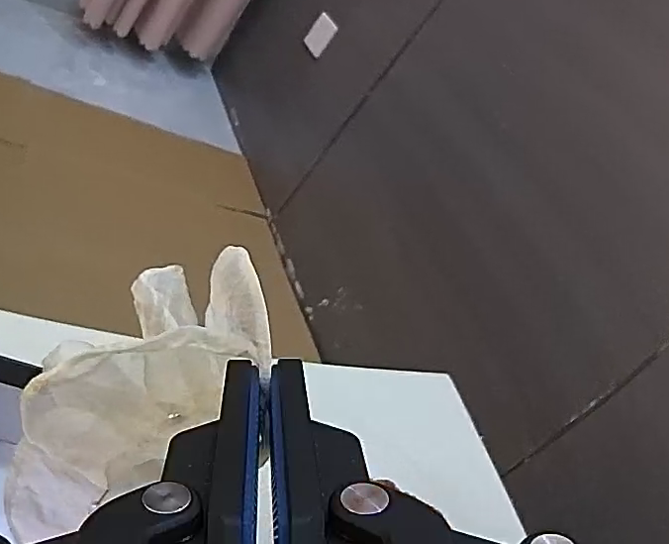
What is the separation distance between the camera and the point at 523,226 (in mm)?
857

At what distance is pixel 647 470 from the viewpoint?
641mm

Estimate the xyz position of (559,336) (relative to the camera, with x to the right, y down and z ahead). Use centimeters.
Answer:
(30.3, 8.9, 77.8)

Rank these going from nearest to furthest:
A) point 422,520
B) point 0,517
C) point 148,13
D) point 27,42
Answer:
1. point 422,520
2. point 0,517
3. point 27,42
4. point 148,13

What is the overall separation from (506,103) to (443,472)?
26.90 inches

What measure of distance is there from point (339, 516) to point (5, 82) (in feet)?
4.299

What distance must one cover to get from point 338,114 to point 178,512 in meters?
1.207

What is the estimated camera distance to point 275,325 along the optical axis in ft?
3.666

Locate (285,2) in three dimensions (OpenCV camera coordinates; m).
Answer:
(-0.118, -0.708, 1.495)

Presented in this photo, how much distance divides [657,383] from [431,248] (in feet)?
1.433

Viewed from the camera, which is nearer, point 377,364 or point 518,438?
point 518,438

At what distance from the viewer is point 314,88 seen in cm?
131.9

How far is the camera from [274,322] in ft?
3.681

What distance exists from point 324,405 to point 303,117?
1.048 m

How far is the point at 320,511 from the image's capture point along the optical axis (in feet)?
0.268

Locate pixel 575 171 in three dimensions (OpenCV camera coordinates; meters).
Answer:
(0.341, -0.133, 0.803)

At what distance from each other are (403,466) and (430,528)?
1.026 ft

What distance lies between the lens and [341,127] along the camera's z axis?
121.5 cm

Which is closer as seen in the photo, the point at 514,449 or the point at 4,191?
the point at 514,449

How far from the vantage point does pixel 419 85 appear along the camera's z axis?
106.7 centimetres

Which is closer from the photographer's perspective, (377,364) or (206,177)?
(377,364)

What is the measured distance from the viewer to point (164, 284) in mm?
156

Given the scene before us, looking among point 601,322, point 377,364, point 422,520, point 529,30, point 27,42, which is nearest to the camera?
point 422,520
